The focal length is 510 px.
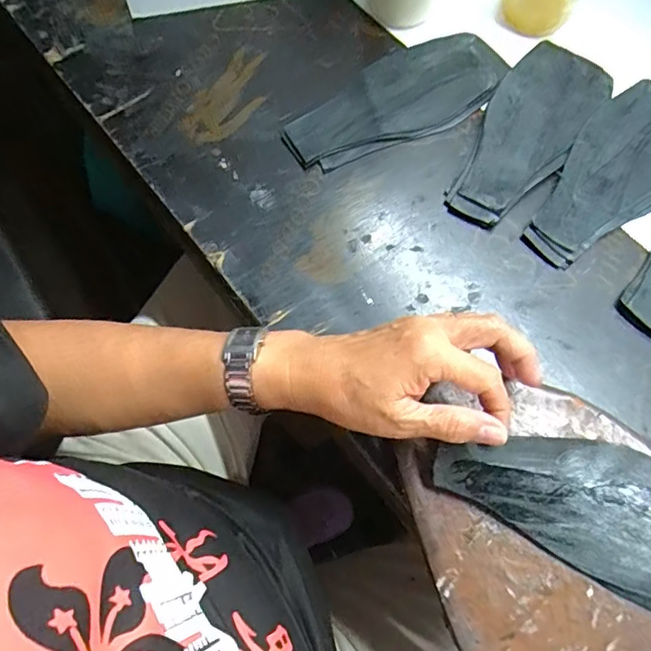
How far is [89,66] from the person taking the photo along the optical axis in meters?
0.470

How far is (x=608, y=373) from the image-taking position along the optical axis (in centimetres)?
36.9

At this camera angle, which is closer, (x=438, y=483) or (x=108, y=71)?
(x=438, y=483)

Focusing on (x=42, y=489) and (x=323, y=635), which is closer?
(x=42, y=489)

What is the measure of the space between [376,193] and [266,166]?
9.3cm

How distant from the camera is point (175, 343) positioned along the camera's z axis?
33.1 centimetres

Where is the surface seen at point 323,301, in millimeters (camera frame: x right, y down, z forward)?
(-1, -18, 382)

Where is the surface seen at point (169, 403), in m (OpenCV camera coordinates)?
(-0.102, 0.051, 0.332)

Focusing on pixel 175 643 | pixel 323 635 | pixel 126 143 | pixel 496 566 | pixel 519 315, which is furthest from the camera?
pixel 126 143

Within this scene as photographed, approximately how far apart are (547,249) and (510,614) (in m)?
0.254

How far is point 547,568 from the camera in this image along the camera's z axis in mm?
306

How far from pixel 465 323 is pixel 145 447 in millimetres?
300

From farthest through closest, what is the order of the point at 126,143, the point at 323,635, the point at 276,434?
the point at 276,434
the point at 126,143
the point at 323,635

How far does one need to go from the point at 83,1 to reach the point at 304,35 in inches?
8.54

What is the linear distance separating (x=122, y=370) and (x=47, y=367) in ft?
0.145

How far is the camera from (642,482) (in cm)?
31.7

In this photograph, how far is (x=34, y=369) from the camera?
312mm

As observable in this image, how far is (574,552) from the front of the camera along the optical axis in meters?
0.305

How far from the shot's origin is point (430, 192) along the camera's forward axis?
1.345ft

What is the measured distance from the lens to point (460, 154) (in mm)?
424

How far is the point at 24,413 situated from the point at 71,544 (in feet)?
0.384

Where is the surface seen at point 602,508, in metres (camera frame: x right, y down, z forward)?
(0.169, 0.112, 0.312)
